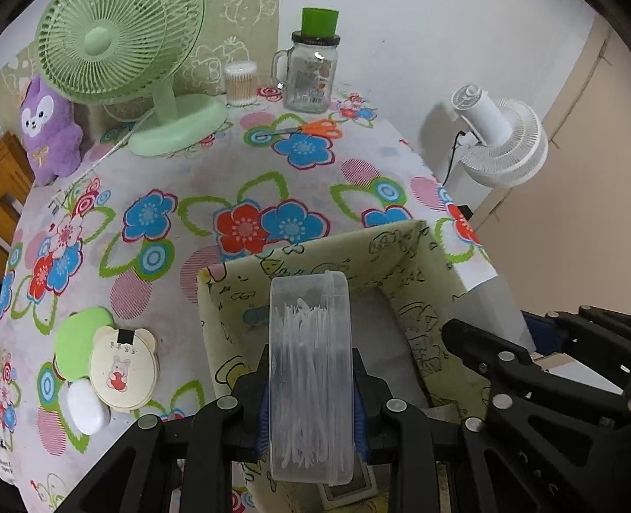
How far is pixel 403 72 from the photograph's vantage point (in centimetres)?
51.3

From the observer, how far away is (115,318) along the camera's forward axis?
206mm

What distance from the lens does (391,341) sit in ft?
0.715

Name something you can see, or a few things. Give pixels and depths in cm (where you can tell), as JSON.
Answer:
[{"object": "purple plush", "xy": [49, 130]}, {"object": "green lid", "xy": [320, 23]}, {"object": "bear-shaped compact", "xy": [125, 368], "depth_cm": 17.3}, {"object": "white oval case", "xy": [86, 409]}, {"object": "green desk fan", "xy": [133, 61]}, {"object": "cotton-swab jar", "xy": [240, 82], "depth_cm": 36.7}]

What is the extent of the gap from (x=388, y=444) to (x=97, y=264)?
1.071 feet

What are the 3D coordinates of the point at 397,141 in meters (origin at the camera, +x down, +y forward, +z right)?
(-0.190, 0.393, 0.134)

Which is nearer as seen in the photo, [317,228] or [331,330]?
[331,330]

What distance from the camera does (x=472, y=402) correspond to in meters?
0.137

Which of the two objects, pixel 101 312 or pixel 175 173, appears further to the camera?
pixel 175 173

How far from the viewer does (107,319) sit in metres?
0.199

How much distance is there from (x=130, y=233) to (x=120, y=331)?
0.405 ft

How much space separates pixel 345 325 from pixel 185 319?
0.182m

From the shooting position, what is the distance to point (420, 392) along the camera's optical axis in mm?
196

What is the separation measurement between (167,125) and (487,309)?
17.77 inches

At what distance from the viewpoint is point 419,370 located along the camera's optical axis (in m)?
0.206

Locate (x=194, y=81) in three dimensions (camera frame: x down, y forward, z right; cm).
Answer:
(-34.4, 39.0, -22.6)

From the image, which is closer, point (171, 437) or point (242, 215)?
point (171, 437)

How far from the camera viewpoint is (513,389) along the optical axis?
0.067 m
